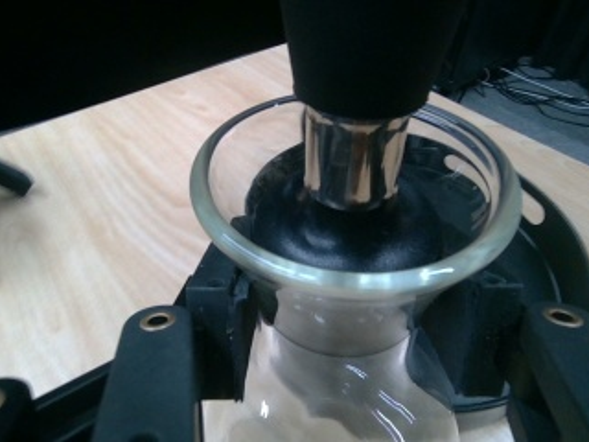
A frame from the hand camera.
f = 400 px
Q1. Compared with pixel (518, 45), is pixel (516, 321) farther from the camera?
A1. nope

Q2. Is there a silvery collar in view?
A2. yep

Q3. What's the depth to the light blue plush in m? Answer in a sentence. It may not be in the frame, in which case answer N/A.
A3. N/A

